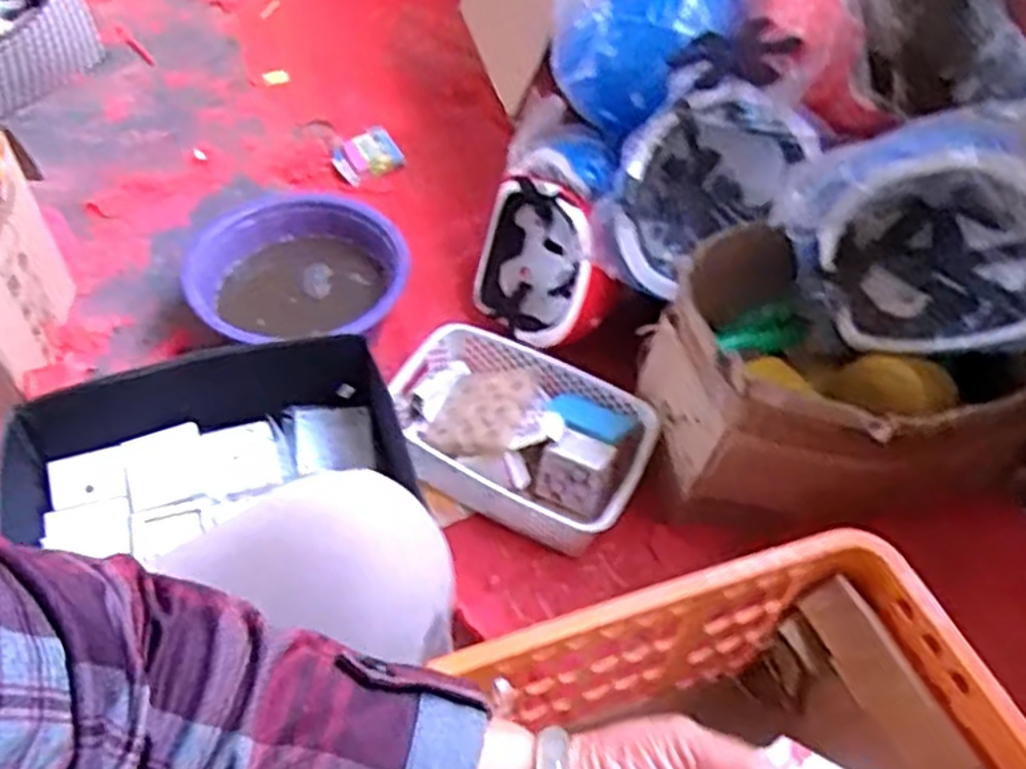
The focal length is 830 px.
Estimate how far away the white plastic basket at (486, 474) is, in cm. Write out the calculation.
Opposite edges: (391, 378), (635, 491)
Real size ≈ 31.7 cm
Apparent size = √((635 - 391)² + (491 - 378)²) = 269 px
Depth = focal length · real size / apparent size = 830 · 31.7 / 269 = 97.8 cm
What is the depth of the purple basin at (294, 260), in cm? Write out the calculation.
Opposite edges: (179, 277), (410, 260)
Real size ≈ 32.0 cm
Apparent size = √((410 - 179)² + (277 - 260)²) = 232 px
Depth = focal length · real size / apparent size = 830 · 32.0 / 232 = 114.5 cm
